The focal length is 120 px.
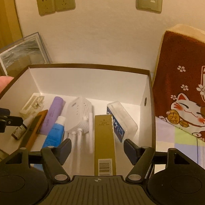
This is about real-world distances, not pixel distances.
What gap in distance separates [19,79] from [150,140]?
35.6 centimetres

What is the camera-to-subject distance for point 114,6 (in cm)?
33.1

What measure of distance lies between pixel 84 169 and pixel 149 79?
232mm

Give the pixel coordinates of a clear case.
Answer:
(123, 119)

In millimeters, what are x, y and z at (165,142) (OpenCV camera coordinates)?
(155, 95, 267)

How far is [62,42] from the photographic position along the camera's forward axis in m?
0.474

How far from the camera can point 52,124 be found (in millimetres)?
296

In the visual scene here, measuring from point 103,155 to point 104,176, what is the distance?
5.84 inches

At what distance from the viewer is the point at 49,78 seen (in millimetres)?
342

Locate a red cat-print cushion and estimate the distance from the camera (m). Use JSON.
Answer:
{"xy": [195, 89], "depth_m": 0.207}

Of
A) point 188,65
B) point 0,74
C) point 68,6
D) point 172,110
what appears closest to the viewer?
point 188,65

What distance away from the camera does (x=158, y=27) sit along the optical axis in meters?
0.342

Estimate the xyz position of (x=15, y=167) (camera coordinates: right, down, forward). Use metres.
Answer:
(-0.050, 0.037, 0.052)

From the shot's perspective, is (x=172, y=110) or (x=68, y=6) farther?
(x=68, y=6)

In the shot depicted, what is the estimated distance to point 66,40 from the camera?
18.21 inches

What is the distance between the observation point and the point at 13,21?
14.89 inches

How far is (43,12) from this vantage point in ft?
1.242

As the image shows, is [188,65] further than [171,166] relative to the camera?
Yes

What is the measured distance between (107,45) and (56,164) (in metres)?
0.460
